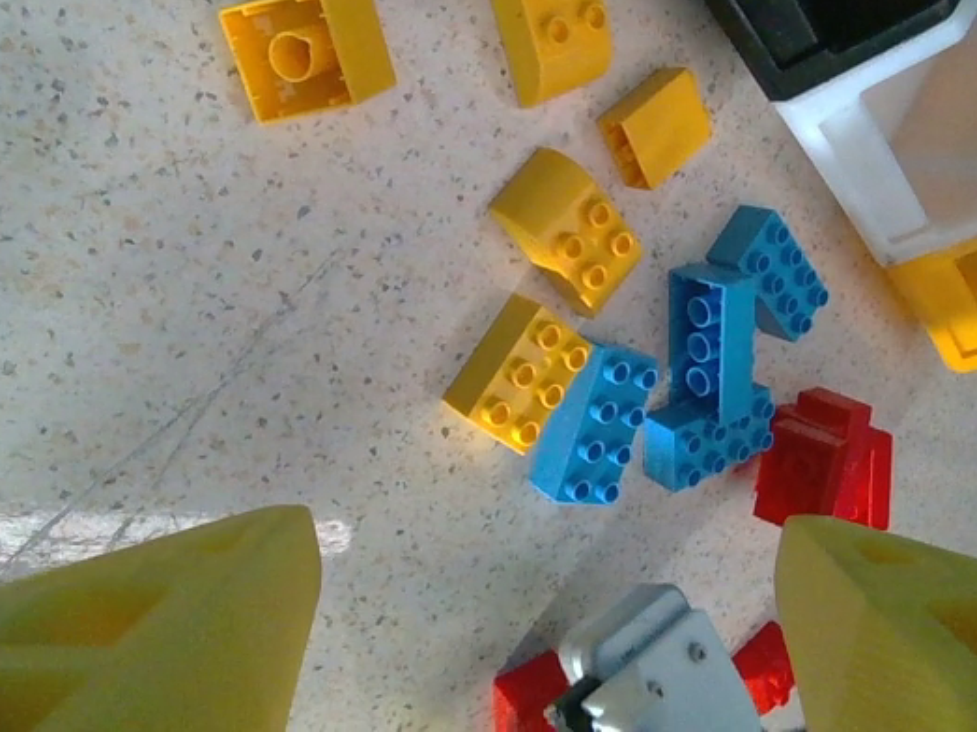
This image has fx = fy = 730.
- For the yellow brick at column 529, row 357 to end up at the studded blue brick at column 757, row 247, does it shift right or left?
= right
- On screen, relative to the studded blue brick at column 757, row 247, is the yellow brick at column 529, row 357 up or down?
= down
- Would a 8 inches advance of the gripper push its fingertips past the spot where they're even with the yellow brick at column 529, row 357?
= yes
